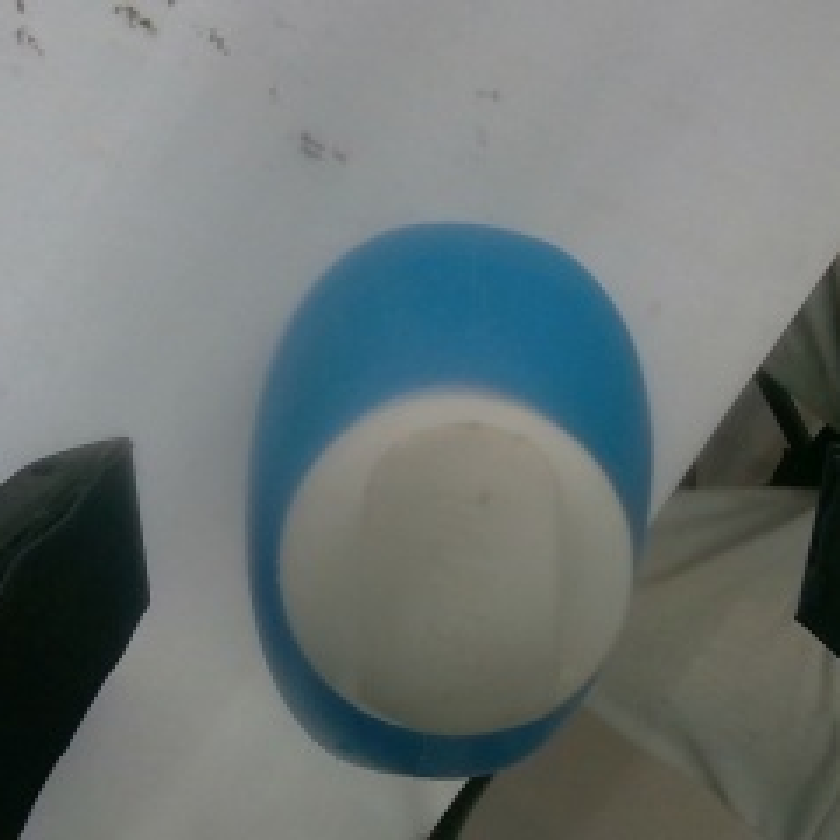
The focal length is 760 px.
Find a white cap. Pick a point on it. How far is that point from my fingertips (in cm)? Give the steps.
Where the fingertips would meet: at (461, 470), depth ≈ 11.4 cm
White cap: at (453, 533), depth ≈ 6.7 cm
Forward = object depth − fingertip depth = 6.7 − 11.4 = -4.7 cm
Right of the fingertips ≈ -0.5 cm
Down from the fingertips ≈ 0.2 cm
Distance = √(forward² + right² + down²) = √((-4.7)² + (-0.5)² + 0.2²) = 4.7 cm
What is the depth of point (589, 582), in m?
0.07
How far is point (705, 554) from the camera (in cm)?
40.2
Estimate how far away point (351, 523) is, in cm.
6.9
